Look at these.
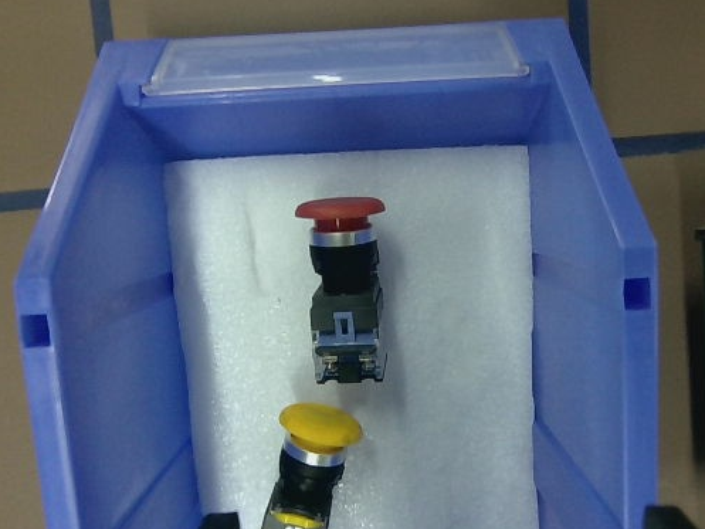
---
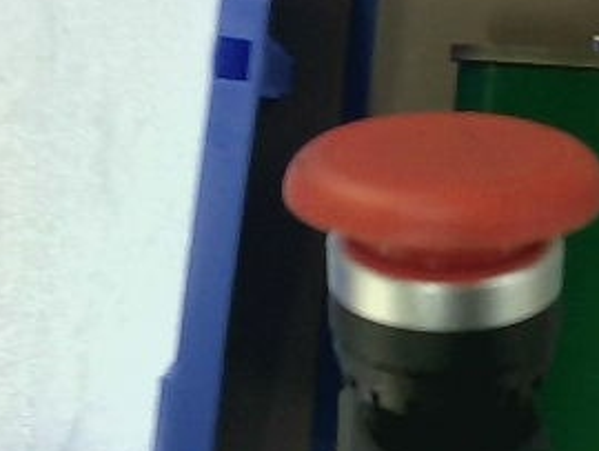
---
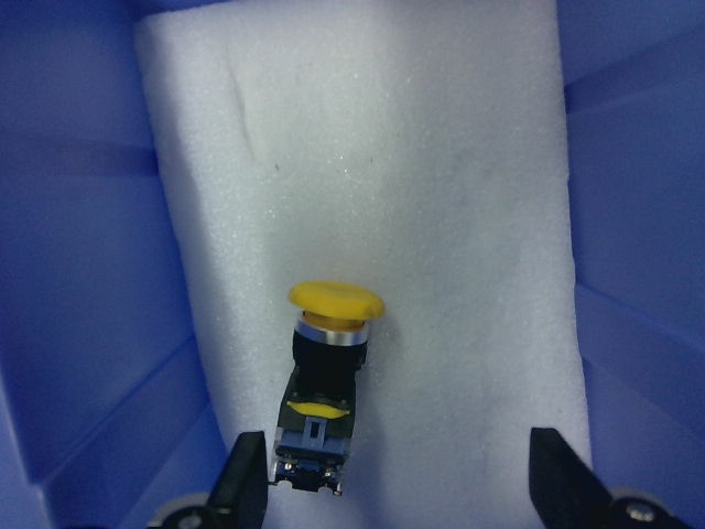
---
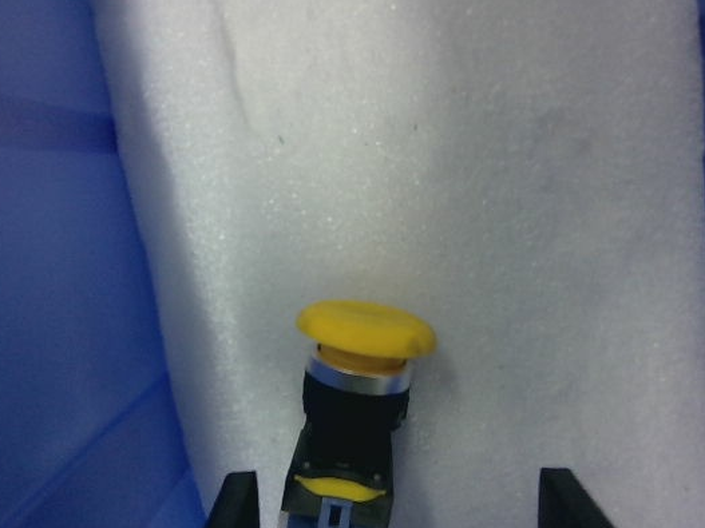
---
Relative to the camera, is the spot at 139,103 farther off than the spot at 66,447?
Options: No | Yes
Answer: Yes
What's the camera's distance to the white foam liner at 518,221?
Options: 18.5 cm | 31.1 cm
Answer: 18.5 cm
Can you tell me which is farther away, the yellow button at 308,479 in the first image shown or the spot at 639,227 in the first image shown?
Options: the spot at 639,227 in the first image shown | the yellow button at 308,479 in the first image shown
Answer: the yellow button at 308,479 in the first image shown
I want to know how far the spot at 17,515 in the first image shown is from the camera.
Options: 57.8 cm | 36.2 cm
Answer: 36.2 cm
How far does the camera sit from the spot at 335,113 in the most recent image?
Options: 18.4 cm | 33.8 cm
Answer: 18.4 cm
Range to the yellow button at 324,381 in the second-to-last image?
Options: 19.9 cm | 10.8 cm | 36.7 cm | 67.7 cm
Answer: 19.9 cm
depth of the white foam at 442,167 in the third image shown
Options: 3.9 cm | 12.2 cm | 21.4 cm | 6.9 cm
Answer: 21.4 cm
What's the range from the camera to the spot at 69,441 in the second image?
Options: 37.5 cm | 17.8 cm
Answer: 37.5 cm
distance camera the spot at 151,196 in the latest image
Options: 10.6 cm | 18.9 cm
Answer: 18.9 cm
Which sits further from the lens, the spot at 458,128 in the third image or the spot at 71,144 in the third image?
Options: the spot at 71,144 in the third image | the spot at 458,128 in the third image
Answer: the spot at 458,128 in the third image
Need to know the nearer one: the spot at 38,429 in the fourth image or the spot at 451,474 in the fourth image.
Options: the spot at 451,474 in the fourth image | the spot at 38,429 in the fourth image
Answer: the spot at 38,429 in the fourth image
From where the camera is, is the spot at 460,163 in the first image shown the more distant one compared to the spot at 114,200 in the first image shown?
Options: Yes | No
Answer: Yes
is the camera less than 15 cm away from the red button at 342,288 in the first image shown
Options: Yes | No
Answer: No
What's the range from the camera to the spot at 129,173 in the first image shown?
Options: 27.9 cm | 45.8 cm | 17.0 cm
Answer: 27.9 cm
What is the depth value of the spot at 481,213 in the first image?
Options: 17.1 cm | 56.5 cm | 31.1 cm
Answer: 31.1 cm
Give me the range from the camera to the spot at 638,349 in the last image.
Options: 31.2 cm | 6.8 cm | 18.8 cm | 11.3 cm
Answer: 18.8 cm
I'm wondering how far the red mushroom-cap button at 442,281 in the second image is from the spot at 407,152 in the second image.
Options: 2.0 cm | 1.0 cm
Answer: 2.0 cm
